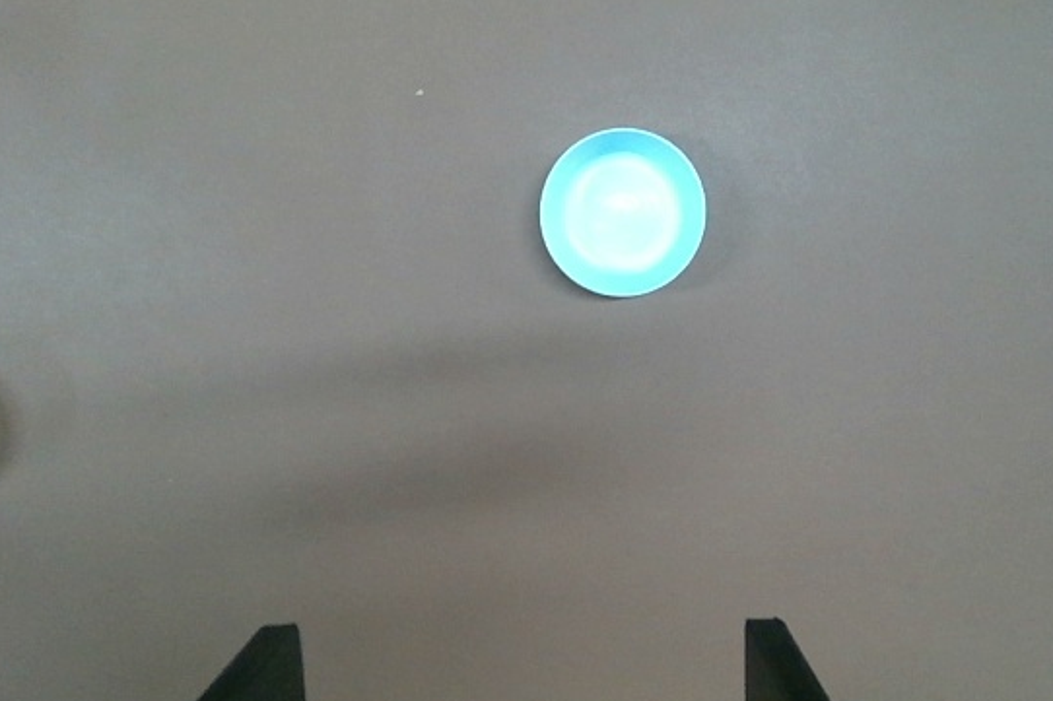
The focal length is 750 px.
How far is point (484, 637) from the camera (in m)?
0.656
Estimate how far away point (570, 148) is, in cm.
56.0
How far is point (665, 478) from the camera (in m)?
0.624
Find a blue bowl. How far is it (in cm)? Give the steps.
Location: (622, 212)
Endpoints: (622, 129), (622, 298)
Apparent size = 298 - 129 = 169 px
Physical size ≈ 12.6 cm
Distance = focal length · physical size / apparent size = 750 · 12.6 / 169 = 55.9 cm
